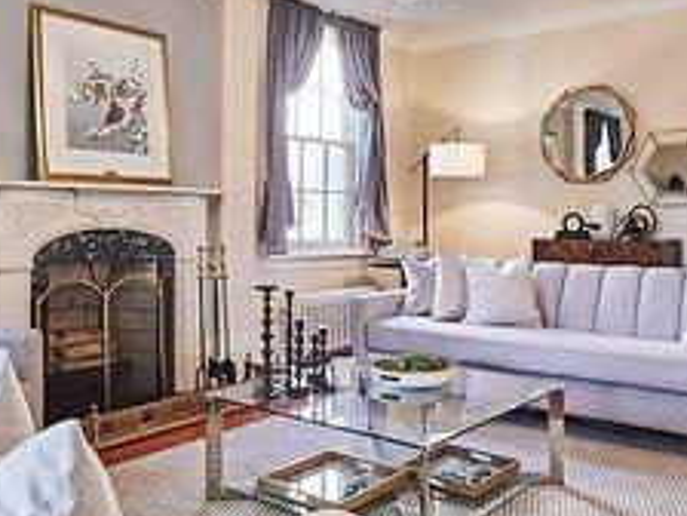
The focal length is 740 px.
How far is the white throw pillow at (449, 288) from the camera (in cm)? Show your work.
Opposite edges: (453, 255), (447, 321)
Physical span ≈ 38.4 cm
Span in pixels = √((453 - 447)² + (321 - 255)²) = 66 px
Distance = focal length · physical span / span in pixels = 740 · 38.4 / 66 = 430.5 cm
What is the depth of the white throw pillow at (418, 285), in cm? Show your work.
Opposite edges: (418, 257), (418, 315)
Physical span ≈ 34.7 cm
Span in pixels = 315 - 257 = 58 px
Distance = focal length · physical span / span in pixels = 740 · 34.7 / 58 = 442.7 cm
